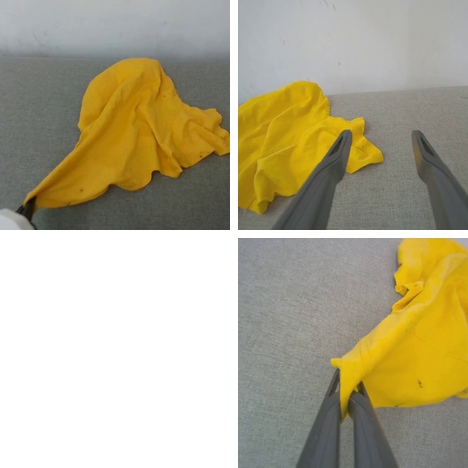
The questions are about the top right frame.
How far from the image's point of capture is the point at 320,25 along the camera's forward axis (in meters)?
0.462

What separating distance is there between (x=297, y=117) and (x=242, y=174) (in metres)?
0.145

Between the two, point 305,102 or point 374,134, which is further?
point 305,102

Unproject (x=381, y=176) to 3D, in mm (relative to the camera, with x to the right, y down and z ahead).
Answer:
(37, 83, 208)

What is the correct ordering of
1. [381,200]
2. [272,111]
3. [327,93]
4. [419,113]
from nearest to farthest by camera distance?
[381,200] < [419,113] < [272,111] < [327,93]

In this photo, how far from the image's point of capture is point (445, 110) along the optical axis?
0.296m

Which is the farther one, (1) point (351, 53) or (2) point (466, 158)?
(1) point (351, 53)

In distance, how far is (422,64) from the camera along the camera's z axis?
0.466 metres

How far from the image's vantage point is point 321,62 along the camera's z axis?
53.4 centimetres

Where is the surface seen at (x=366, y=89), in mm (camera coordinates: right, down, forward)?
(46, -90, 563)

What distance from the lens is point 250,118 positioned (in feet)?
1.121

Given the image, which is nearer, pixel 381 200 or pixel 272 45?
pixel 381 200

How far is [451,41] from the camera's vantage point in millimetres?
407

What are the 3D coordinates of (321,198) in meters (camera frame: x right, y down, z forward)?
(-0.013, 0.035, 0.068)

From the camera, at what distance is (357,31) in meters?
0.448

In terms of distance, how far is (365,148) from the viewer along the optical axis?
0.241 metres

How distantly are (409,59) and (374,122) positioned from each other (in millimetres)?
282

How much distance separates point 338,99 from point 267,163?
0.224 metres

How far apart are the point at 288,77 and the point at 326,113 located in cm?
32.8

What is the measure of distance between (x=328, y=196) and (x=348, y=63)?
487mm

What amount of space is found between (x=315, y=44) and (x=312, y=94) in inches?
7.89

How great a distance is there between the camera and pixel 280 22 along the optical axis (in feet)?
1.573

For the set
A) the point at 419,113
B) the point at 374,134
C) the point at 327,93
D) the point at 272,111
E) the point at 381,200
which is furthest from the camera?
the point at 327,93
